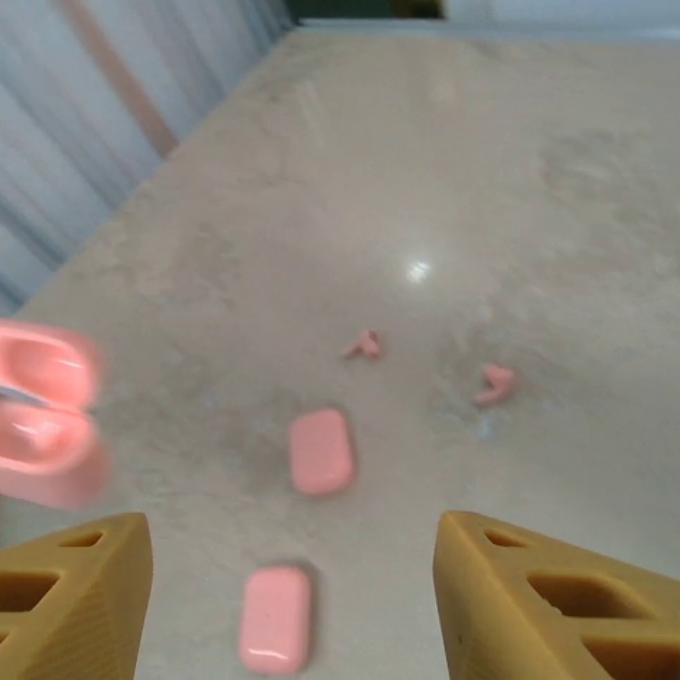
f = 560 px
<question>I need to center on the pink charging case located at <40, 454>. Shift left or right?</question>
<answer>Left</answer>
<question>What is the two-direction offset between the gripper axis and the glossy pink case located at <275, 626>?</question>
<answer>0.4 inches to the left / 9.1 inches down</answer>
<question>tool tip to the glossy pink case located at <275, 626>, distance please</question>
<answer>10.8 inches</answer>
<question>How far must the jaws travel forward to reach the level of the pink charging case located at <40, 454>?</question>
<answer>1.9 inches</answer>
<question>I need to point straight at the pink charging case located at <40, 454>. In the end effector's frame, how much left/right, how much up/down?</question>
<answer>2.7 inches to the left / 0.9 inches down</answer>
